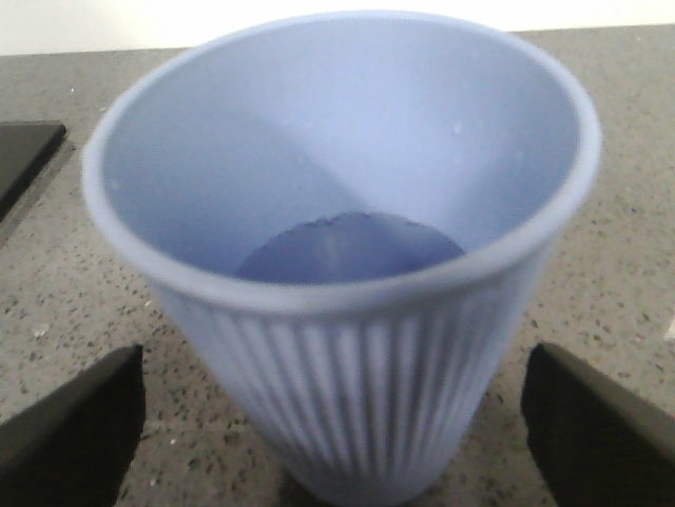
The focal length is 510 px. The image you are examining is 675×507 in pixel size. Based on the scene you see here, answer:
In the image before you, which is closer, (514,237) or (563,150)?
(514,237)

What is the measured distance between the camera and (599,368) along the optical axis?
0.168m

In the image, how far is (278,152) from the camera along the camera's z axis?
125 millimetres

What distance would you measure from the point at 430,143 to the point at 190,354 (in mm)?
114

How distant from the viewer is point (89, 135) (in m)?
0.297

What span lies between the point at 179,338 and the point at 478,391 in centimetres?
12.4

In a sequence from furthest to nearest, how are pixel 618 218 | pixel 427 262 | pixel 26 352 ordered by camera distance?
pixel 618 218
pixel 26 352
pixel 427 262

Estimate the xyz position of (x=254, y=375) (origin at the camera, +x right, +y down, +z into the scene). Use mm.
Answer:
(-13, 20, 78)

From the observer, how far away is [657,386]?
162 mm

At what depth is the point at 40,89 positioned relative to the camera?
1.120ft

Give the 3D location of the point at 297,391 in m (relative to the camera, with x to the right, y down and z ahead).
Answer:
(-0.007, 0.023, 0.078)

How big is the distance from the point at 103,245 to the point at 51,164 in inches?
3.28

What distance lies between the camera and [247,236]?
0.424 feet

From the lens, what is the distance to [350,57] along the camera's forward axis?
117mm

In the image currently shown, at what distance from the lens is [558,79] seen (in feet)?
0.306

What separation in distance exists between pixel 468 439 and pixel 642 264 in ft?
0.331

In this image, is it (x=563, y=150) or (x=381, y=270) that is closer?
(x=563, y=150)

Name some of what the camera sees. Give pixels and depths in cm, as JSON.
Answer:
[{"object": "speckled table", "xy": [622, 242], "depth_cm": 20.6}, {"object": "light-blue ribbed cup", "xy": [338, 264], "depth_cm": 13.6}]
